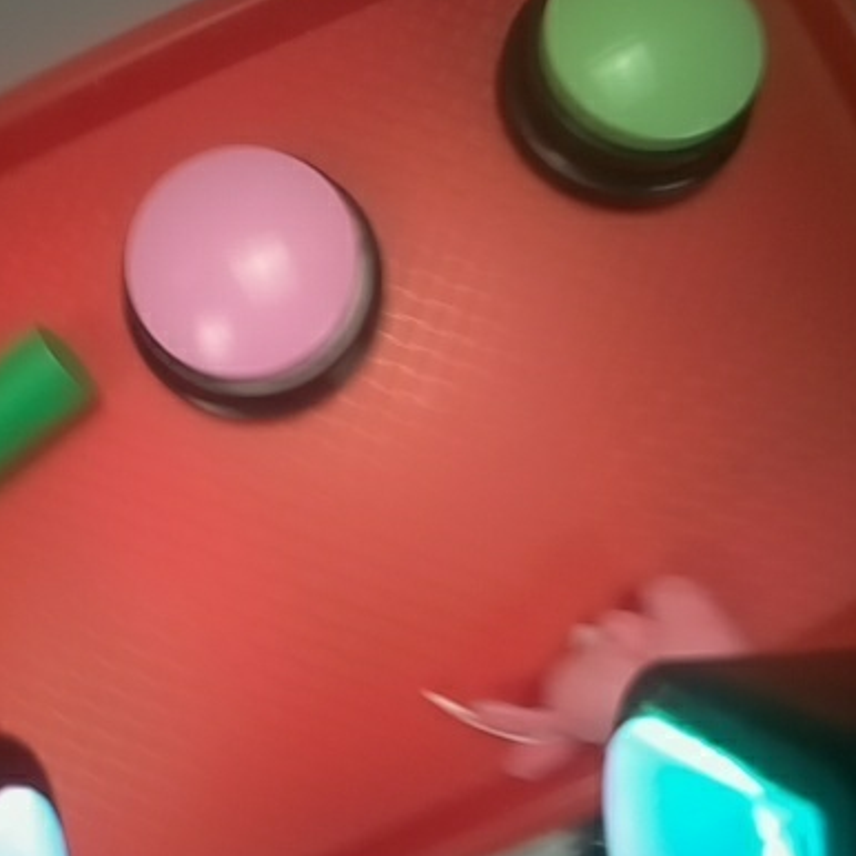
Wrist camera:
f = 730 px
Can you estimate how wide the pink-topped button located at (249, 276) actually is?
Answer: 0.075 m
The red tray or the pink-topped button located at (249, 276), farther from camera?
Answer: the red tray
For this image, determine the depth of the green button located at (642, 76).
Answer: 0.214 m
